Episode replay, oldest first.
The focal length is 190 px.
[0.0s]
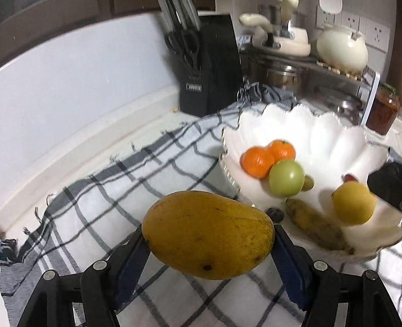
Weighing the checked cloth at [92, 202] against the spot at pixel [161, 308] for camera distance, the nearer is the spot at pixel [161, 308].
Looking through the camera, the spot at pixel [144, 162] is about 31.9 centimetres away.
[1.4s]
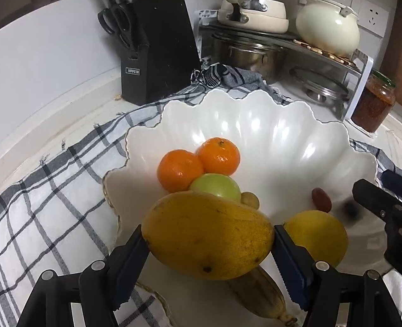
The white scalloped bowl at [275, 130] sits 25.1 centimetres from the camera.
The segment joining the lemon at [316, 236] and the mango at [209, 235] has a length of 9.4 centimetres.
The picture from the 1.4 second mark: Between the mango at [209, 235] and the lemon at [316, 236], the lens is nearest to the mango.
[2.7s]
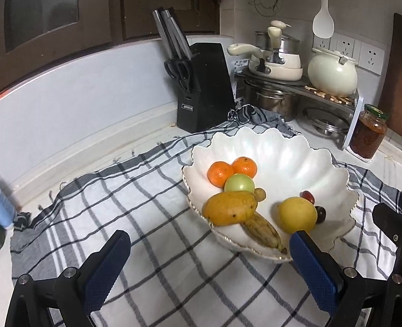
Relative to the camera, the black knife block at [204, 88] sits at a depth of 44.4 centimetres.
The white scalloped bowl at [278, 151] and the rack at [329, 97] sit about 25.1 centimetres from each other.
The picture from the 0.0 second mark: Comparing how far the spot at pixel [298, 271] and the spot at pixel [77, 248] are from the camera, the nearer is the spot at pixel [298, 271].
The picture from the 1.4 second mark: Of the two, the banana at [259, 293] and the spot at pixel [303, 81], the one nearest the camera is the banana at [259, 293].
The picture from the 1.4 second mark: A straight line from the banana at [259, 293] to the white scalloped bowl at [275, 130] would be 20.7 centimetres long.
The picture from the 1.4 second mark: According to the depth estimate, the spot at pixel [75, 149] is 25.8 centimetres from the camera.
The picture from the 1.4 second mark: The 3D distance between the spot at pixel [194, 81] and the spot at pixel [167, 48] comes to 11.0 centimetres.
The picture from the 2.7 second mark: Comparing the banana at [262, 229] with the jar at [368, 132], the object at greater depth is the jar.
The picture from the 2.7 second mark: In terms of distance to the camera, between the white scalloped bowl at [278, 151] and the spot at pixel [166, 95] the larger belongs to the spot at pixel [166, 95].
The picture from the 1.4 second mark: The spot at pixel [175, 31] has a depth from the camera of 28.5 centimetres.
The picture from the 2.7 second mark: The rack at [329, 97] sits 42.4 centimetres from the camera.
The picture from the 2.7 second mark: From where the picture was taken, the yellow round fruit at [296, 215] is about 23.3 centimetres away.
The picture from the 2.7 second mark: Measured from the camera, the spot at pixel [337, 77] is 38.9 centimetres away.
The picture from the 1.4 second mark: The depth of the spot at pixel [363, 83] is 25.8 centimetres.
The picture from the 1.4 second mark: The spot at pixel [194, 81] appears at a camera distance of 39.1 centimetres.
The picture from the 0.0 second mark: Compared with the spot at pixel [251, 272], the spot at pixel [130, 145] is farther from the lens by 18.9 centimetres.
